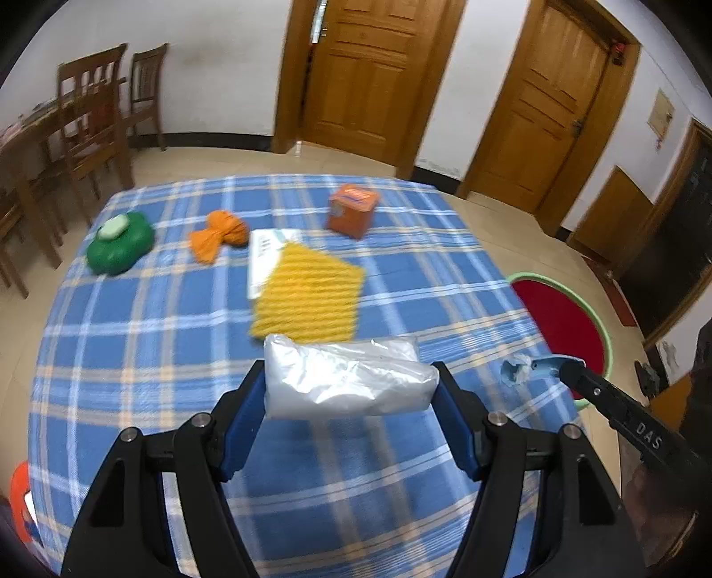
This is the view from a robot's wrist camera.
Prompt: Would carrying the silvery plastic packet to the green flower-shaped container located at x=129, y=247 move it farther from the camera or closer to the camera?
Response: farther

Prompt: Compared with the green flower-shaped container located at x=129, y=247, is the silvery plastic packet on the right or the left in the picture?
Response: right

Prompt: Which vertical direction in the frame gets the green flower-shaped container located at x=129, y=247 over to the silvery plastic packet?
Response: down

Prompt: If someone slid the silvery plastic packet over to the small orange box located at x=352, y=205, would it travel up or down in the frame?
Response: up

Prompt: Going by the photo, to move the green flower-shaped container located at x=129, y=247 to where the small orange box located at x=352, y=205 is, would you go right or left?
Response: right

